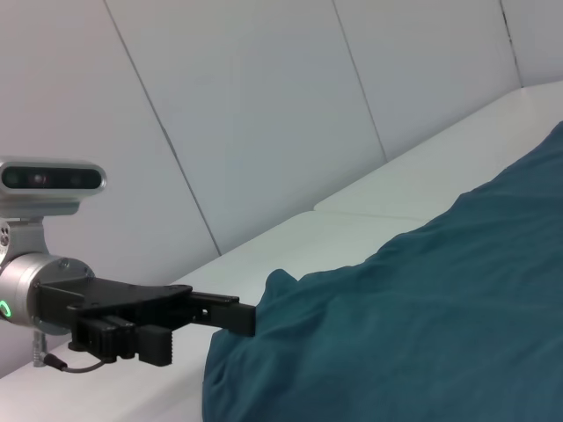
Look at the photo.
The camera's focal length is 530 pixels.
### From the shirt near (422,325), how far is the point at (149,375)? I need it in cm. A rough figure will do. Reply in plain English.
roughly 30 cm

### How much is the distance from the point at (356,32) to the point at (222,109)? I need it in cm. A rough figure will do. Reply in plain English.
About 31 cm.

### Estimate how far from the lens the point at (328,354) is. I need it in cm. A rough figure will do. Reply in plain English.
Roughly 47 cm.

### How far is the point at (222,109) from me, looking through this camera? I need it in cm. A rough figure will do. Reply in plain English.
Close to 91 cm.

